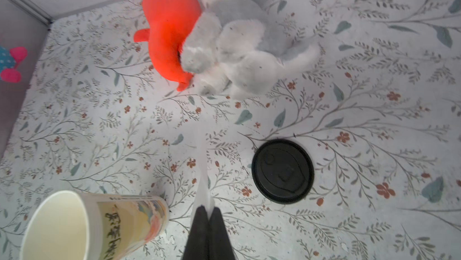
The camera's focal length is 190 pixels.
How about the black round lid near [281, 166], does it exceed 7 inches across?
No

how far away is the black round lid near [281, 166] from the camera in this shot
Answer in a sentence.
The black round lid near [281, 166] sits 293 millimetres from the camera.

